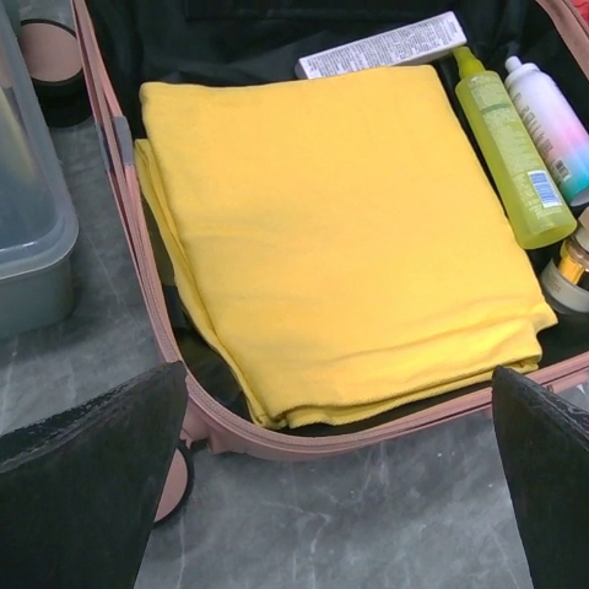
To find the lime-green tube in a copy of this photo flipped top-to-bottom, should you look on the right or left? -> right
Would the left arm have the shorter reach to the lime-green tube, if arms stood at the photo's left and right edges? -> no
